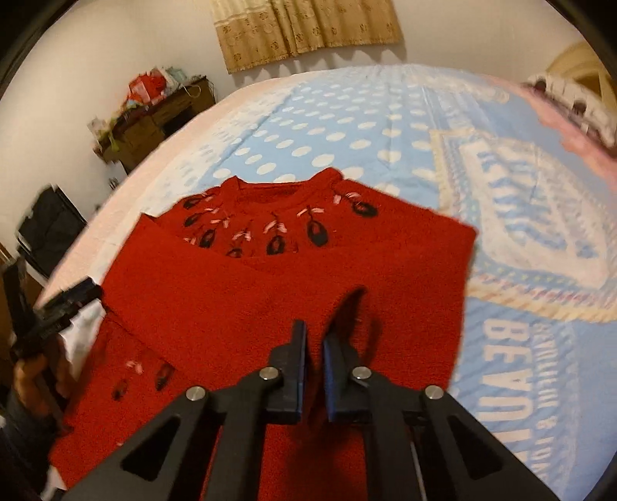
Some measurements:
1. What depth would a depth sensor at the camera report for the spot at (230, 70)?
[a] 154.4 centimeters
[b] 259.5 centimeters
[a] 154.4 centimeters
2. How much further away from here is the spot at (205, 144) than the spot at (300, 456)?
[a] 19.4 centimeters
[b] 39.5 centimeters
[c] 80.4 centimeters
[d] 9.5 centimeters
[b] 39.5 centimeters
3. How far does the camera sit from the spot at (351, 437)?
[a] 22.2 centimeters
[b] 5.1 centimeters
[c] 46.5 centimeters
[d] 10.6 centimeters
[d] 10.6 centimeters
4. Which is further into the scene, the spot at (389, 215) or the spot at (175, 131)?
[a] the spot at (389, 215)
[b] the spot at (175, 131)
[b] the spot at (175, 131)
5. What distance is the spot at (451, 162) from the camera at?
[a] 11.7 centimeters
[b] 23.6 centimeters
[b] 23.6 centimeters
